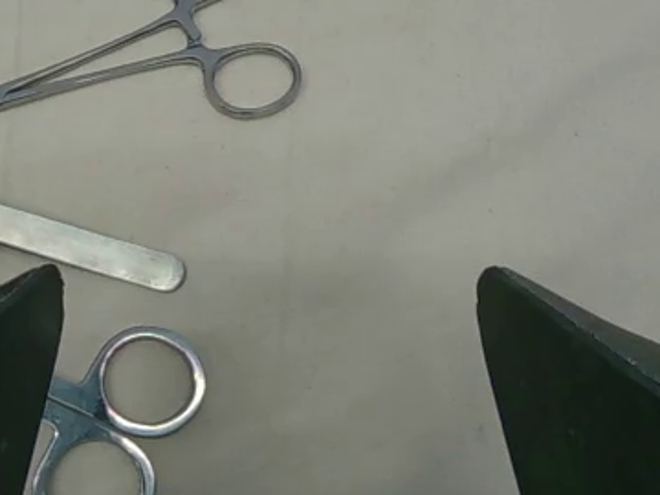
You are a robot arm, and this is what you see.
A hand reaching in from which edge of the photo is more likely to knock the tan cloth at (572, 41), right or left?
right
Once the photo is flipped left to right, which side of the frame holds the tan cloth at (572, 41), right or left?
left
